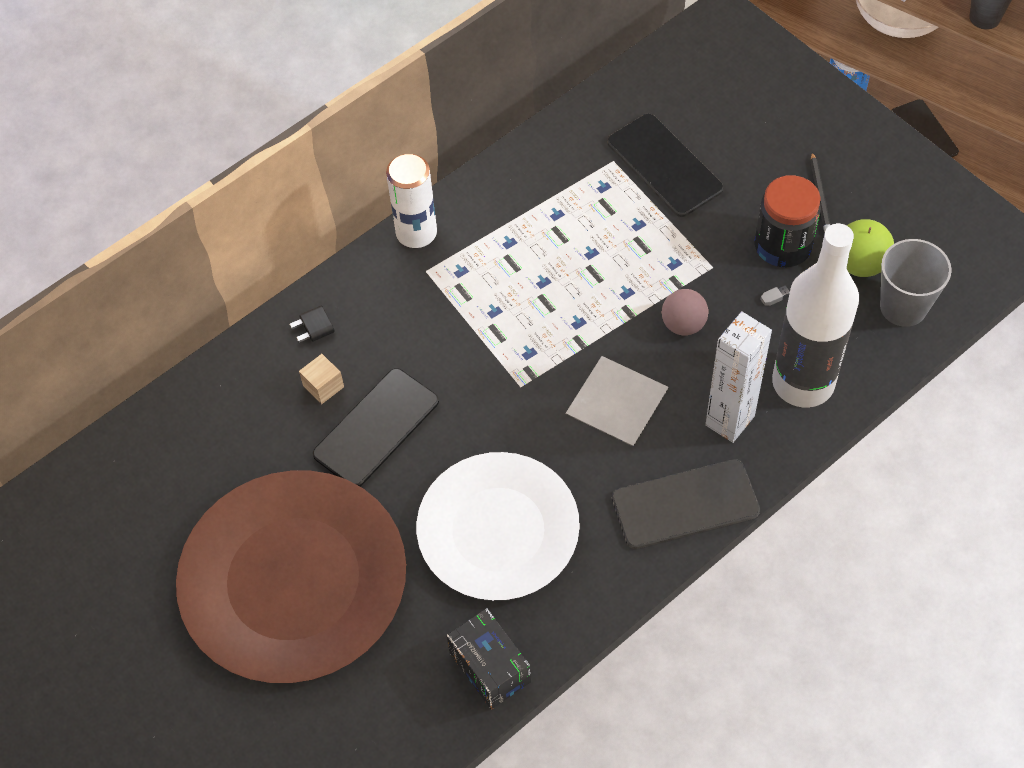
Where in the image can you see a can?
[412,200]

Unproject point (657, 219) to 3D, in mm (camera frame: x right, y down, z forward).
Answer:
(187, -212, 2093)

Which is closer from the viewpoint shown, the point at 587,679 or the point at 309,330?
the point at 309,330

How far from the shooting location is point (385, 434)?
193.8 cm

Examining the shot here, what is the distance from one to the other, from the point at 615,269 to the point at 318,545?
518mm

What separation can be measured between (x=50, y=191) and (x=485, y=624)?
1804 millimetres

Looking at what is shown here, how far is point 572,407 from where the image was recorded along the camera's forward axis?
76.97 inches

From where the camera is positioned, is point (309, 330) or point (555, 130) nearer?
point (309, 330)

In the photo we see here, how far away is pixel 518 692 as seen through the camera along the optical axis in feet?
5.839

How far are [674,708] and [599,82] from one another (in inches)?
40.77

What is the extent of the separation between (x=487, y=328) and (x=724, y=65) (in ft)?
1.726

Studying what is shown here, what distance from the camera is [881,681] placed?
2644 mm

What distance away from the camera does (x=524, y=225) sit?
2094mm

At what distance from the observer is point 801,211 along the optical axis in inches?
77.30

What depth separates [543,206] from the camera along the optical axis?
6.918 feet

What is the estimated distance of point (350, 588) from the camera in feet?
6.049

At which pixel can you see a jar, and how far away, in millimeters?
(787,221), 1965 millimeters

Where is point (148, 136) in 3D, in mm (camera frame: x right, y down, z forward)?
(-729, -496, 3263)
